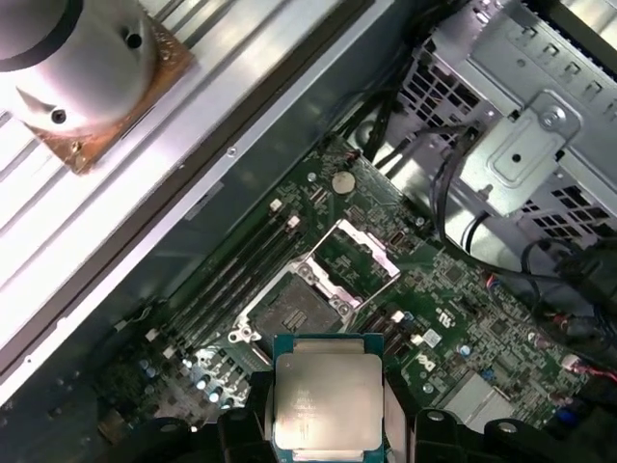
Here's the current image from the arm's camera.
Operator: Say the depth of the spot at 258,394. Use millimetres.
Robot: 130
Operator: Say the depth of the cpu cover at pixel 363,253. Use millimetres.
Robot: 329
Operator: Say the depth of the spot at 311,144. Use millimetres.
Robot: 326
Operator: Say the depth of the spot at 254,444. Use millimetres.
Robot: 93
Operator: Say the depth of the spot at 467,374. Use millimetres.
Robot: 318
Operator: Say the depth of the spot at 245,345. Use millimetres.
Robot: 324
